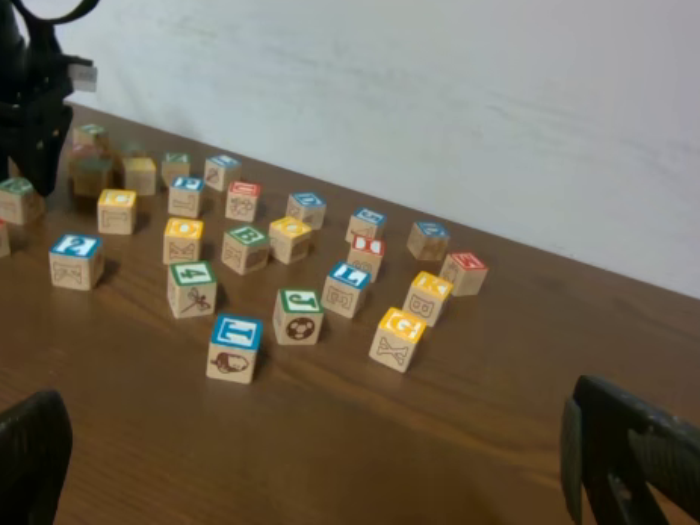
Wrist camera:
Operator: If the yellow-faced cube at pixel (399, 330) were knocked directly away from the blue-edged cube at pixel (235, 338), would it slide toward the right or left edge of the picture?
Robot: Right
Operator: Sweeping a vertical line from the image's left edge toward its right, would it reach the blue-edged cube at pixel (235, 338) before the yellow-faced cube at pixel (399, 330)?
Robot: Yes
